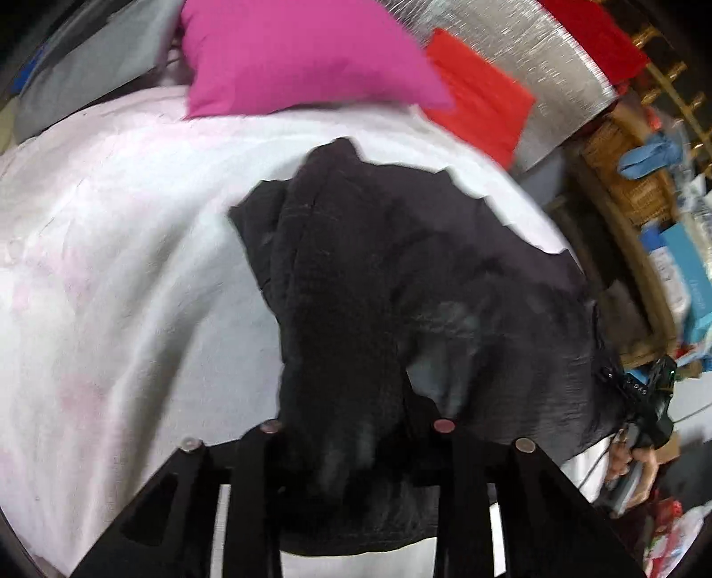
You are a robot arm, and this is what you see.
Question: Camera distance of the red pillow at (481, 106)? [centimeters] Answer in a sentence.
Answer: In camera coordinates, the red pillow at (481, 106) has a depth of 56.9 cm.

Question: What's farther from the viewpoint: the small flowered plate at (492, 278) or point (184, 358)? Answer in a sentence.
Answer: I don't see a small flowered plate.

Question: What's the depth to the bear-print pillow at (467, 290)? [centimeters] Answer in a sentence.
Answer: I don't see the bear-print pillow anywhere in the frame.

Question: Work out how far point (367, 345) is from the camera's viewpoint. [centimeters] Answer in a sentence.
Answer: Seen from the camera, point (367, 345) lies at a depth of 10.4 cm.

